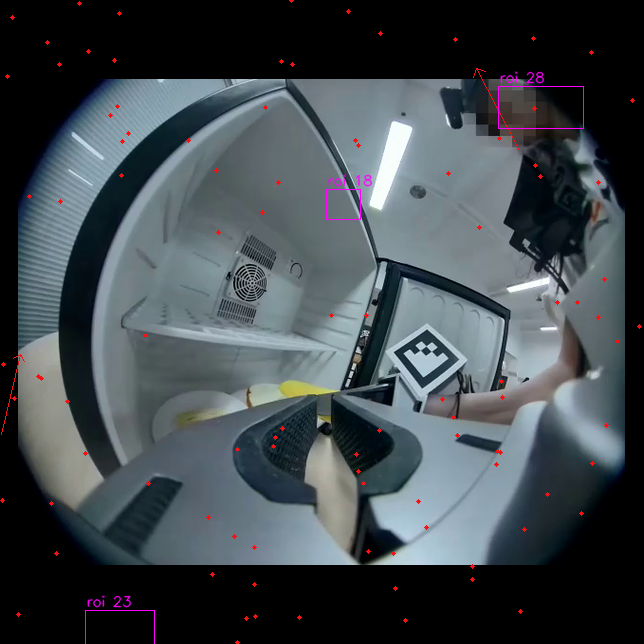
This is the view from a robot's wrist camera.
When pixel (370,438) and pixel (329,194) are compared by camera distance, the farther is pixel (329,194).
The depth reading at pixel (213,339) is 0.12 m.
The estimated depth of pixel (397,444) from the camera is 0.04 m.
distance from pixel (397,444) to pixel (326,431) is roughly 0.36 m
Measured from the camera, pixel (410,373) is 0.13 m away.
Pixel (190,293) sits 0.20 m from the camera.
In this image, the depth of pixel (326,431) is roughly 0.32 m.
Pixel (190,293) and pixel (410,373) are 0.35 m apart.
